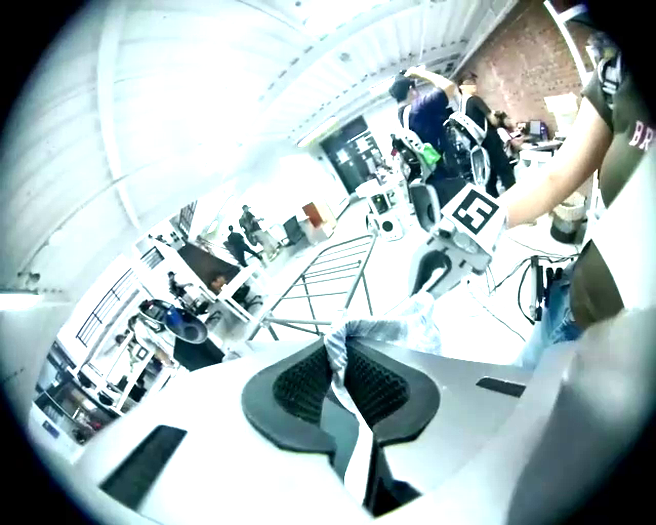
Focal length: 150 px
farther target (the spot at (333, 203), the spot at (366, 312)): the spot at (333, 203)
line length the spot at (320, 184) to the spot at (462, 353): 503 centimeters
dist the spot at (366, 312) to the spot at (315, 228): 295 centimeters
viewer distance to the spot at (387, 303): 149 centimeters
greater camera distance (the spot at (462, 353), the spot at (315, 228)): the spot at (315, 228)
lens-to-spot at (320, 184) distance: 456 centimeters
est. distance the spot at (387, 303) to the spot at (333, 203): 421 centimeters
